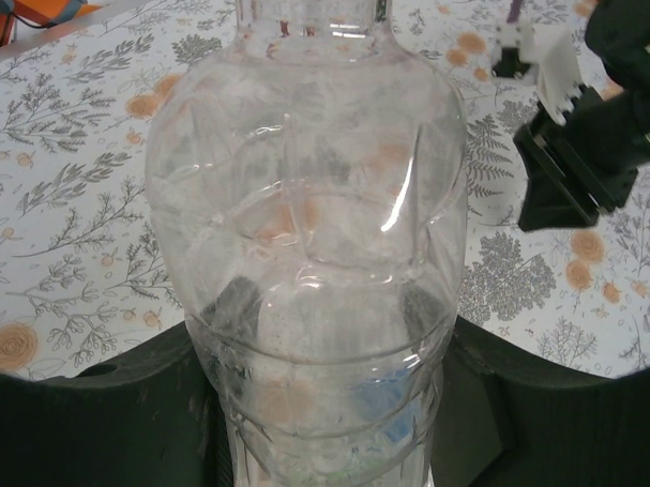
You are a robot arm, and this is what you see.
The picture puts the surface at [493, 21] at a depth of 58.2cm.
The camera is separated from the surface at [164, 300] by 36.7cm.
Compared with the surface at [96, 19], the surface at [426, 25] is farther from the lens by 7.8cm.
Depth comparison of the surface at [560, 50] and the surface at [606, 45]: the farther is the surface at [560, 50].
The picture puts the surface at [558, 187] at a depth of 33.3cm.
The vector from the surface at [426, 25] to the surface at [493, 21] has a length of 10.5cm.
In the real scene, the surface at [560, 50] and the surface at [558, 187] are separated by 10.2cm, point to point.
